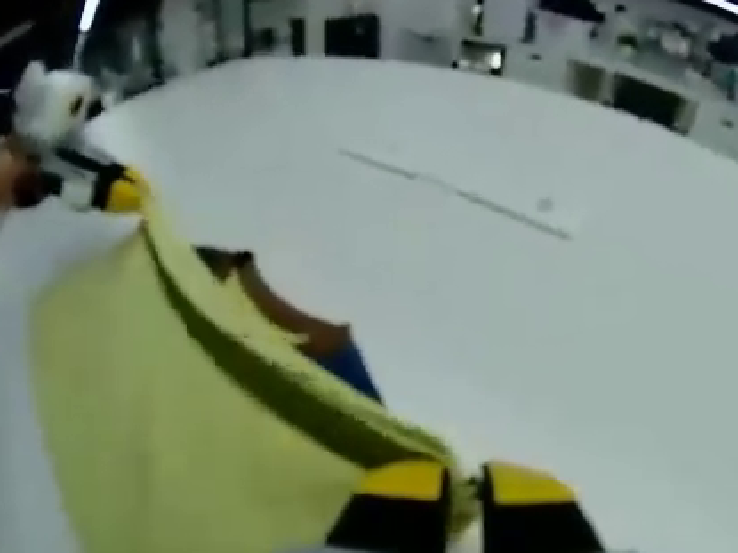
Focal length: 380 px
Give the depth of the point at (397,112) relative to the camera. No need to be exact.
58 centimeters
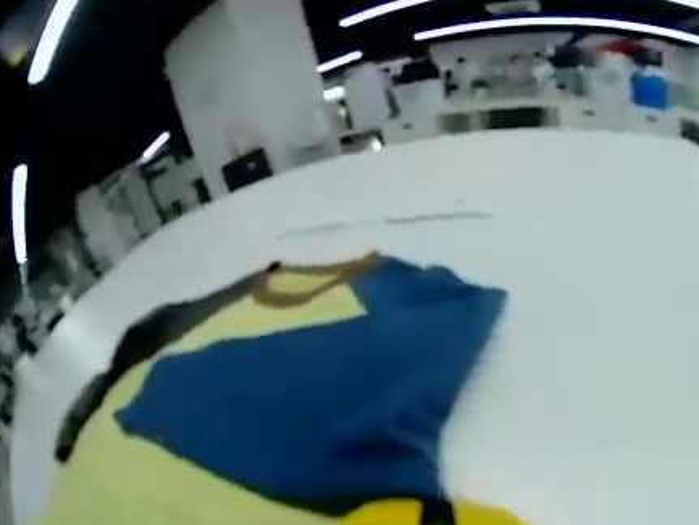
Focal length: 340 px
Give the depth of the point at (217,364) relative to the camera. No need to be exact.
24 centimeters
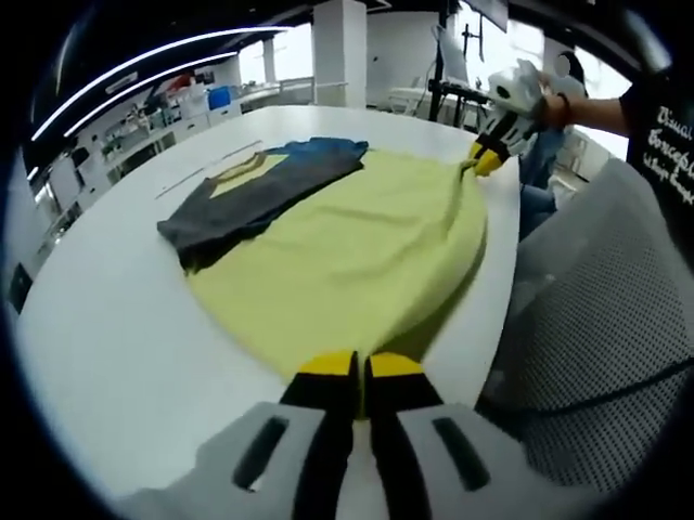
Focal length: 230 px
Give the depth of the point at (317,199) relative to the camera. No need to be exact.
28 centimeters
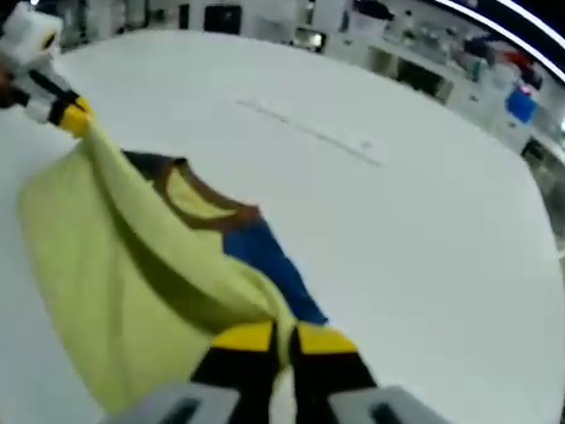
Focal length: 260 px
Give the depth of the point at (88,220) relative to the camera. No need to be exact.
18 centimeters
